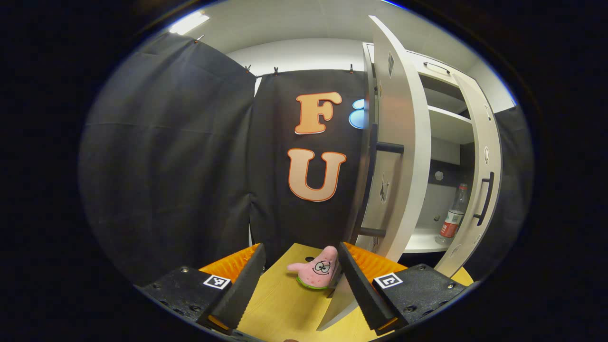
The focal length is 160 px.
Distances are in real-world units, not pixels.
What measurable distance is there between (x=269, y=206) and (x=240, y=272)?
815 millimetres

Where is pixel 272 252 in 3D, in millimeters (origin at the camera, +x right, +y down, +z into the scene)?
(-201, 600, 887)

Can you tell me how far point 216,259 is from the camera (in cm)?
59.0

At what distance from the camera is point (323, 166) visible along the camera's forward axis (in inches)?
30.27

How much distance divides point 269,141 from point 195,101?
49.5cm

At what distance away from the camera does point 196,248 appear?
1.621 feet

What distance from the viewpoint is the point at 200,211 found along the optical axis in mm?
547

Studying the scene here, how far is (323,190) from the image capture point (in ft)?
2.54

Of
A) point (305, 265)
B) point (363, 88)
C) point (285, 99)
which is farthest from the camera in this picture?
point (285, 99)

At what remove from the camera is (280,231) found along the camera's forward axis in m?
0.86

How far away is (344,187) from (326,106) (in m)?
0.51

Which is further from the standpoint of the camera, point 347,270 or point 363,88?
point 363,88

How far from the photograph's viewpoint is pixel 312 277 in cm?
40.1

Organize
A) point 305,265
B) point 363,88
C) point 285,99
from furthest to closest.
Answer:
1. point 285,99
2. point 363,88
3. point 305,265

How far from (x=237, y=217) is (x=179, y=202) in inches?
14.46

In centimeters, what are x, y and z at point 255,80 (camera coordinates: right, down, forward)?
(-33.3, -75.0, 83.8)

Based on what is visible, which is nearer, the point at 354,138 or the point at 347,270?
the point at 347,270

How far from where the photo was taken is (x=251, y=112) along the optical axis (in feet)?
2.78

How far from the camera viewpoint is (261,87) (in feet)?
2.84

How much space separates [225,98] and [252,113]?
0.774ft

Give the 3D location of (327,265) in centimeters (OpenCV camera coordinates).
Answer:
(8.4, 34.2, 41.4)

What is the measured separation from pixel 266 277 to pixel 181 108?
86.5 centimetres

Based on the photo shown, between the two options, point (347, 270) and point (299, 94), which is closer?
point (347, 270)
